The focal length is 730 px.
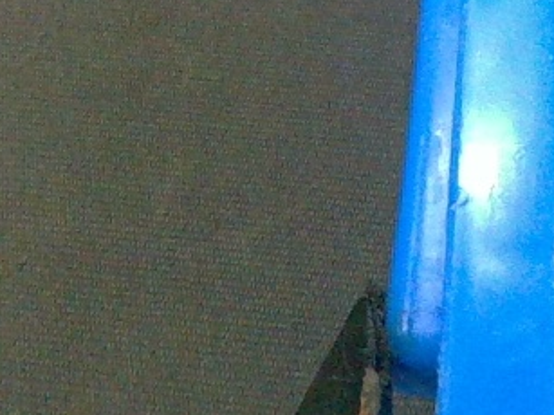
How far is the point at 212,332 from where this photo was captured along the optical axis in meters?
0.25

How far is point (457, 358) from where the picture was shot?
0.07 meters

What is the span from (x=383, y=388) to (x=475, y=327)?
0.01 metres

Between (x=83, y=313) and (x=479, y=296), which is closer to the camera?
(x=479, y=296)

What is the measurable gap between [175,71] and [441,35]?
0.21 metres

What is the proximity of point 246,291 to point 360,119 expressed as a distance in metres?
0.07

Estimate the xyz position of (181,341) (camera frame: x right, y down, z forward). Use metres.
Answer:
(-0.030, 0.043, 0.249)

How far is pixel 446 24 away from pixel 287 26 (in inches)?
8.00

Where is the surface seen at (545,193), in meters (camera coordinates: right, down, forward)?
(0.029, -0.001, 0.075)

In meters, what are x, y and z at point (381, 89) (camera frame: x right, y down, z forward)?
(0.039, -0.044, 0.268)

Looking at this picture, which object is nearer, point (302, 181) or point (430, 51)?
point (430, 51)

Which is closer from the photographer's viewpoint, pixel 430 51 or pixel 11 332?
pixel 430 51

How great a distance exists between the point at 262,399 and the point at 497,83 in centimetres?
17.7

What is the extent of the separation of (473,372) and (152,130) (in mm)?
222

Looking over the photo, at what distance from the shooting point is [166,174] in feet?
0.89

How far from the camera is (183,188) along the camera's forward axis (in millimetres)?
268

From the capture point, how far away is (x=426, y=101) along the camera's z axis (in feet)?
0.28

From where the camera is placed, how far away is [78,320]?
0.26 meters

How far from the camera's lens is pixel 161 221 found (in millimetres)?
265

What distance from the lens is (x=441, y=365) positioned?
73mm

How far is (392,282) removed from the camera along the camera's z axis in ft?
0.27
